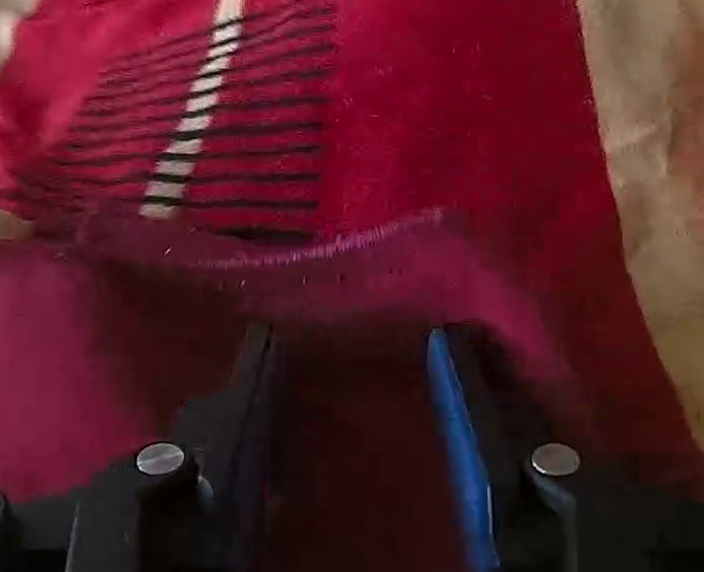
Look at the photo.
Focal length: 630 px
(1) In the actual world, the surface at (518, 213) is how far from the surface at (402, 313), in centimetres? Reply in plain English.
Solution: The segment joining the surface at (518, 213) and the surface at (402, 313) has a length of 5.1 cm.
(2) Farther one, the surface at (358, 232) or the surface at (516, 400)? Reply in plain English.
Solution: In this photo, of the surface at (358, 232) and the surface at (516, 400), the more distant one is the surface at (358, 232).
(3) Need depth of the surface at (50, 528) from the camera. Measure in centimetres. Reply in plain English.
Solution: From the viewpoint of this photo, the surface at (50, 528) is 7.2 cm away.
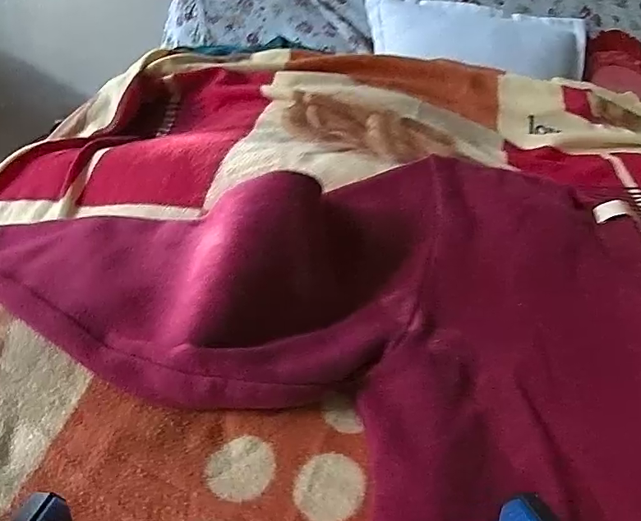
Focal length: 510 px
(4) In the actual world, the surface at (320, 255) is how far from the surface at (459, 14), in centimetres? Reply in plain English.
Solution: The segment joining the surface at (320, 255) and the surface at (459, 14) has a length of 74.7 cm.
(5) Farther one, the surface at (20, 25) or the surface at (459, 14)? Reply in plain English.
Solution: In this photo, of the surface at (20, 25) and the surface at (459, 14), the more distant one is the surface at (20, 25).
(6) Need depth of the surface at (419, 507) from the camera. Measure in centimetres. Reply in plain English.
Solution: From the viewpoint of this photo, the surface at (419, 507) is 18.6 cm away.
